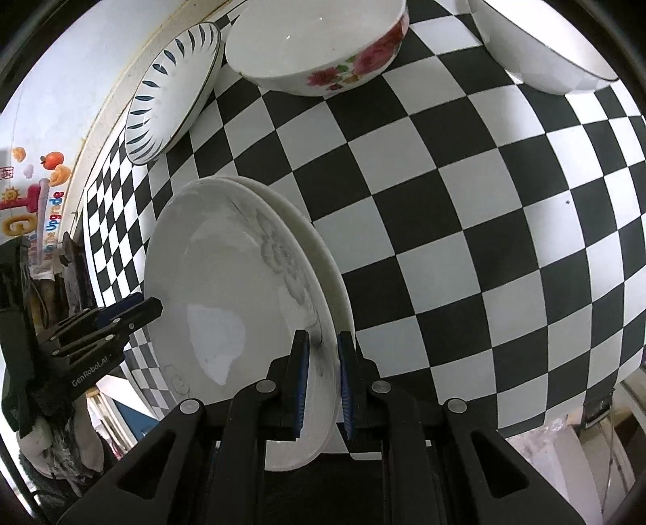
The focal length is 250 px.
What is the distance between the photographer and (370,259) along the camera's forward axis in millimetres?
148

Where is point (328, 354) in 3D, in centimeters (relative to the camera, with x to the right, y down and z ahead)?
(0.3, 3.7, 11.1)

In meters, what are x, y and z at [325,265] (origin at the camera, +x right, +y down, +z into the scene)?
(0.002, -0.004, 0.115)

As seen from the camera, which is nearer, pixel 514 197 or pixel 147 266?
pixel 514 197

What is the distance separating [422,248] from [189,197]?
0.148 metres

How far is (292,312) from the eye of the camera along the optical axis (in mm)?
146

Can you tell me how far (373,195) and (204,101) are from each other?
168 mm

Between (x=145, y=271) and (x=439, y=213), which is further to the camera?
(x=145, y=271)

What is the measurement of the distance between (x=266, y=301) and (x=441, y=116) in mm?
160

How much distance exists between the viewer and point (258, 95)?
0.155 m

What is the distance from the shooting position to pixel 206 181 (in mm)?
127

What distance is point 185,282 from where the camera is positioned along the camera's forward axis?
0.599 ft

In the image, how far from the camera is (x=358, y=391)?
75 mm

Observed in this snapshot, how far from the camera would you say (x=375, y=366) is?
0.092 m

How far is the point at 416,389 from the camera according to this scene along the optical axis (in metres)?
0.150

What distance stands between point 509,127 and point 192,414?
0.206 metres

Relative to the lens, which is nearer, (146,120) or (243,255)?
(243,255)
